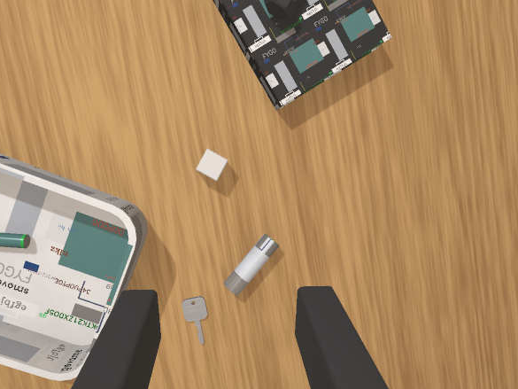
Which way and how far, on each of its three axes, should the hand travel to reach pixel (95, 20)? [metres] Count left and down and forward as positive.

0.130, -0.133, 0.307

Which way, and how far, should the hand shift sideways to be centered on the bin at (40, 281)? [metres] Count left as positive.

0.197

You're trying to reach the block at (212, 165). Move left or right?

left

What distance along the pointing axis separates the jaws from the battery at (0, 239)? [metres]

0.236

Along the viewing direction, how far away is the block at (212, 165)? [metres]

0.348

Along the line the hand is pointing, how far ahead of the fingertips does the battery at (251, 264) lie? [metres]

0.237

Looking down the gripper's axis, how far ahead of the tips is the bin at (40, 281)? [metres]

0.240

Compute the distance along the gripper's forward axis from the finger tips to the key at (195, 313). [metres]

0.238

